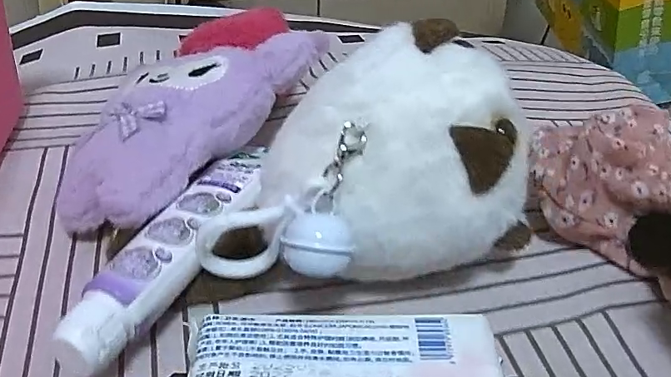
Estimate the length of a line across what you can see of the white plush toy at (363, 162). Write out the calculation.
Physical span ≈ 6.9 cm
Edge pixels: (363, 46), (363, 279)
Span in pixels = 279 - 46 = 233 px
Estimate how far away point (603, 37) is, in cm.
62.4
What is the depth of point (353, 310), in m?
0.193
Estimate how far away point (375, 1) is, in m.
0.965
